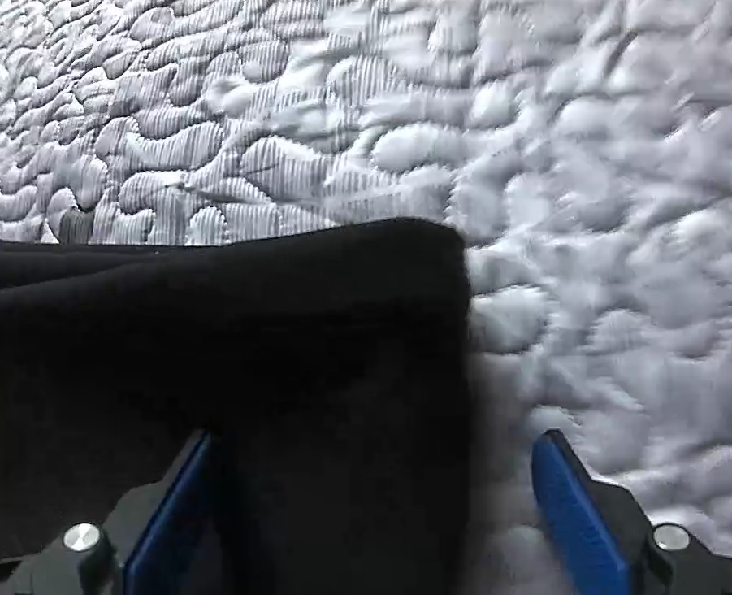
Tell me the distance between the pants located at 297,349 and the mattress located at 663,146.
a. 8.4 centimeters
b. 12.5 centimeters

b

is the camera less than 5 centimeters away from the pants located at 297,349
a. No
b. Yes

a

What's the range from the camera to the point at 616,257?
a. 103.4 centimeters
b. 12.8 centimeters
c. 51.5 centimeters
d. 25.6 centimeters

b

